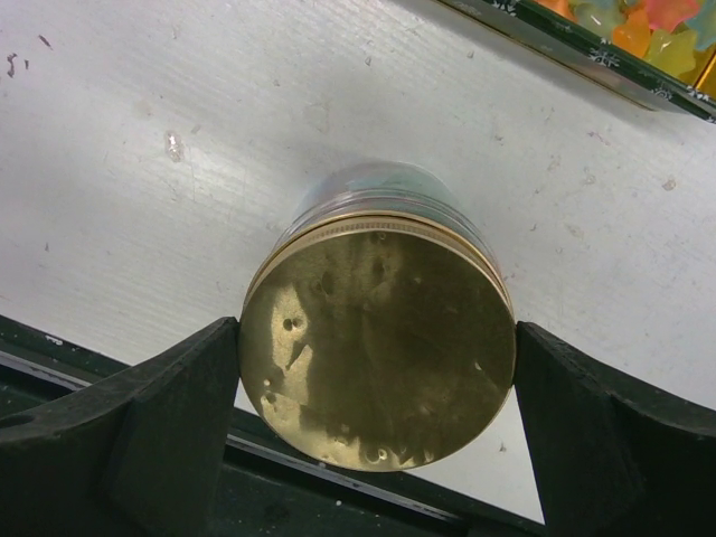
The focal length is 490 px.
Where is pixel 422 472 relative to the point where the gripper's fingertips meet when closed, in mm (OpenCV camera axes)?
(30, 94, 116)

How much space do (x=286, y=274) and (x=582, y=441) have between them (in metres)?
0.080

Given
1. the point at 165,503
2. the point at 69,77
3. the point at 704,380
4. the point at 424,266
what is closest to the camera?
the point at 165,503

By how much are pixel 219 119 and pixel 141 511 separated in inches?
5.83

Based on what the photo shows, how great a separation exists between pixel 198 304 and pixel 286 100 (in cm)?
10.0

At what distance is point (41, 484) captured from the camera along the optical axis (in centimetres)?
6.3

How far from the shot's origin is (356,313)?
132mm

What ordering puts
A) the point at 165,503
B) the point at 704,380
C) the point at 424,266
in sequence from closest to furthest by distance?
the point at 165,503 < the point at 424,266 < the point at 704,380

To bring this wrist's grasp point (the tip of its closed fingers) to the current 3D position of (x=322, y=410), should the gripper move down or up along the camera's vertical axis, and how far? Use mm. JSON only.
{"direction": "down", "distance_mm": 22}

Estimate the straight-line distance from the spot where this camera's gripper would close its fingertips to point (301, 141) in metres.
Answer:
0.089

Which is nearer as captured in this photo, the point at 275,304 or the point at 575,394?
the point at 575,394

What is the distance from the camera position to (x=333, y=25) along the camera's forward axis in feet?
0.594

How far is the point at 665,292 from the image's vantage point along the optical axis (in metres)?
0.224

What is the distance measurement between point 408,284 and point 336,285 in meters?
0.019

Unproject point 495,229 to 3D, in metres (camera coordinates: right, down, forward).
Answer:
(0.061, -0.017, 0.211)

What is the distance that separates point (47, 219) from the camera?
0.210 m

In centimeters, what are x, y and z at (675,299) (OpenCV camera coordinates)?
(15.4, 1.5, 22.5)

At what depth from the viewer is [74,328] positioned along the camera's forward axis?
23.0cm

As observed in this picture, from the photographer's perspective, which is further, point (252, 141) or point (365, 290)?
point (252, 141)

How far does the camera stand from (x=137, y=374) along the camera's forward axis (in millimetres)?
101

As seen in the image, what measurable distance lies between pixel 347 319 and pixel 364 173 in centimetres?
8.5

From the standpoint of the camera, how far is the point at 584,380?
9.3 centimetres

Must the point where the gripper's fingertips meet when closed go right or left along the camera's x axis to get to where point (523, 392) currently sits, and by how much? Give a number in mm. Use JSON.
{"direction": "right", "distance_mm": 41}

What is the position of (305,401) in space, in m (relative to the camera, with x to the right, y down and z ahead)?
(-0.014, 0.037, 0.138)

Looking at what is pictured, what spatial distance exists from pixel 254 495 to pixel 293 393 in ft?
0.541

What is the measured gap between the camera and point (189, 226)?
21.1 centimetres

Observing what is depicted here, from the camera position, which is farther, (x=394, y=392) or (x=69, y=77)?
(x=69, y=77)
